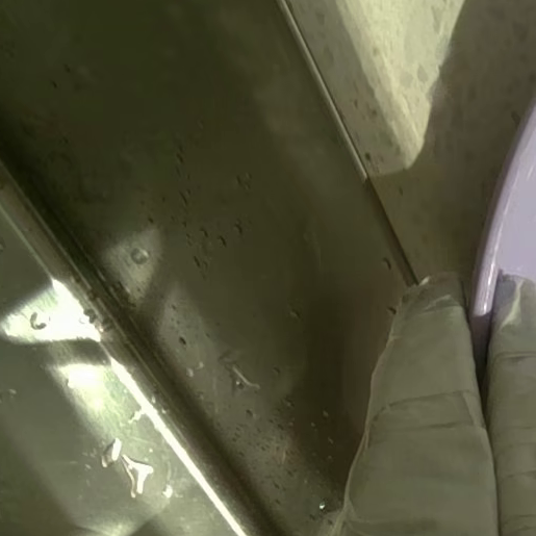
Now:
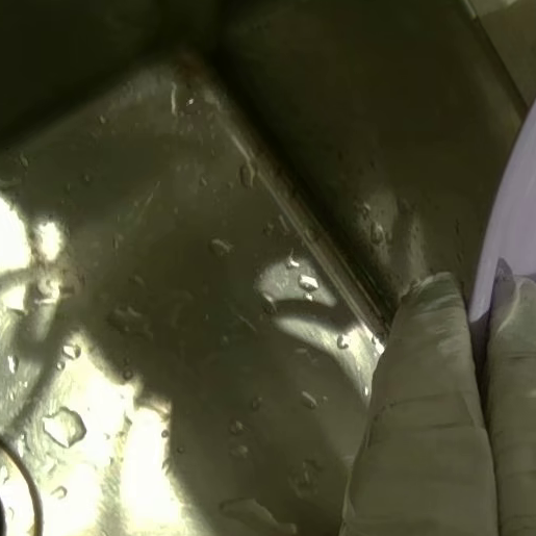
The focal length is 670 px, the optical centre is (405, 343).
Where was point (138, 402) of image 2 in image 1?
out of view
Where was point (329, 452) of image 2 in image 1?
[17, 460]
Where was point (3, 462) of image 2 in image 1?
out of view
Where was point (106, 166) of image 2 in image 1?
out of view
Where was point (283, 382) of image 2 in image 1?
out of view
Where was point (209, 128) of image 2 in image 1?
out of view
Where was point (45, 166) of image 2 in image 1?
out of view
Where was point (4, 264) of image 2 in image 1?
out of view
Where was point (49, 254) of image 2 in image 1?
out of view
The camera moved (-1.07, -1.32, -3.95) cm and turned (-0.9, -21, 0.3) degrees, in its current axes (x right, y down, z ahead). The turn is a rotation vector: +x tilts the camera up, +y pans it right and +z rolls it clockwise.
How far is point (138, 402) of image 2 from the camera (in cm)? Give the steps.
Same point in image 1: out of view, so can't triangulate
Depth by eye ≈ 32.3 cm
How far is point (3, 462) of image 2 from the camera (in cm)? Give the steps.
Same point in image 1: out of view, so can't triangulate
Depth by eye ≈ 31.1 cm
